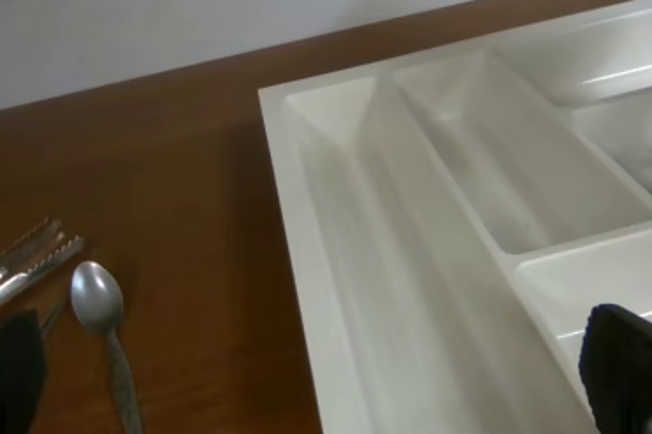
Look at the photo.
Could you tell me how far to the left or right the spoon at (97, 299) is from the fingers?
1. right by 12 cm 2. left by 12 cm
2.
what is distance of the spoon at (97, 299) to the camera
1. 16 cm 2. 32 cm
2.
